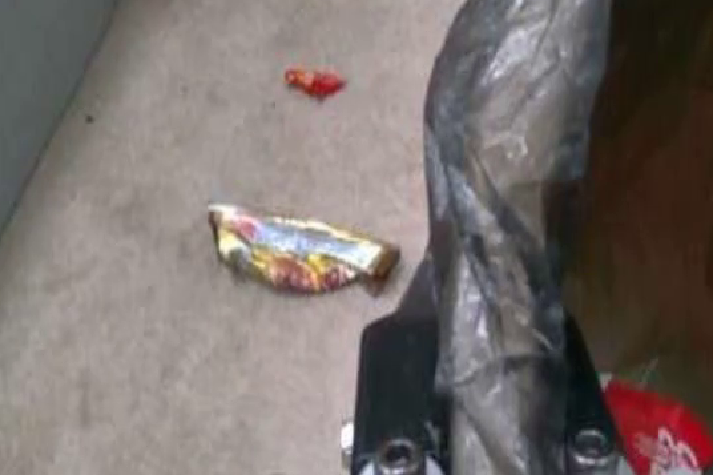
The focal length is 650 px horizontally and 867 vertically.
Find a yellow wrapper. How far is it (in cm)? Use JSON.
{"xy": [290, 253], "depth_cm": 70.0}
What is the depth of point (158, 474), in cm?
59.9
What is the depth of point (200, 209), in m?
0.78
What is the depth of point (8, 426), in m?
0.63
